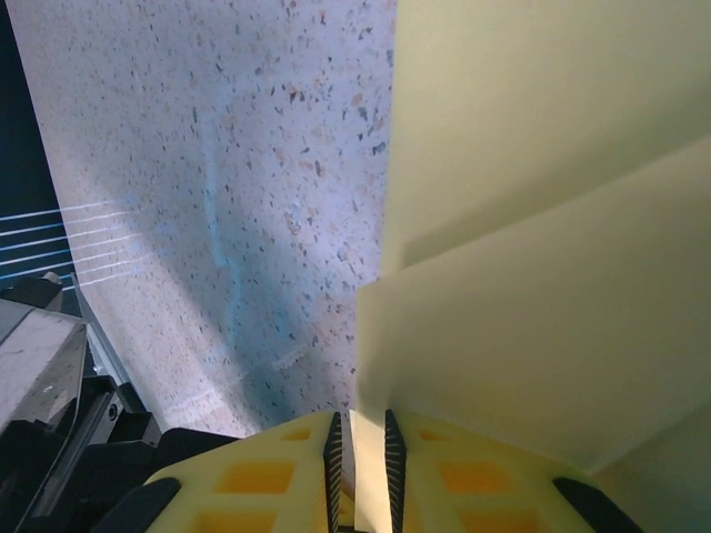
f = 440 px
(1) Compute the depth of point 121,261 in camera coordinates. Report lengths in metres.
Solution: About 0.315m.
(2) Find how much deeper point 259,408 is than point 570,468 in this image. Report lengths in metres.
Solution: About 0.118m.
(3) what is distance of the paper at 556,289 to the camera
Report lengths in metres.
Solution: About 0.065m.
(4) Given point 83,402 and point 0,405, return the one farther from the camera.
Solution: Point 83,402.
(5) What's the depth of point 254,297 in this frame, in metres?
Solution: About 0.156m.
(6) How far from the camera would you say point 131,177 is, in metres?
Solution: About 0.235m.
(7) how far is it the paper at 556,289 to point 0,405
Report lengths in metres.
Solution: About 0.091m.
